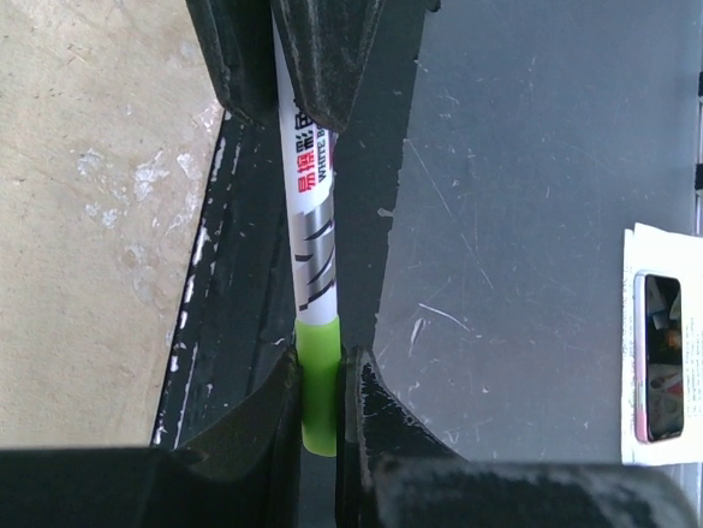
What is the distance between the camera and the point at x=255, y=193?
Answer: 26.7 cm from the camera.
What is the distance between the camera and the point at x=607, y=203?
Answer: 45.3 cm from the camera.
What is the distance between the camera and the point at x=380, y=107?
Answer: 31.1 cm from the camera.
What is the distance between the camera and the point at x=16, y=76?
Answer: 21.4 cm from the camera.
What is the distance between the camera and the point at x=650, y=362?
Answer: 46.3 cm from the camera.
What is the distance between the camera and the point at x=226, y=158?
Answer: 26.1 cm from the camera.
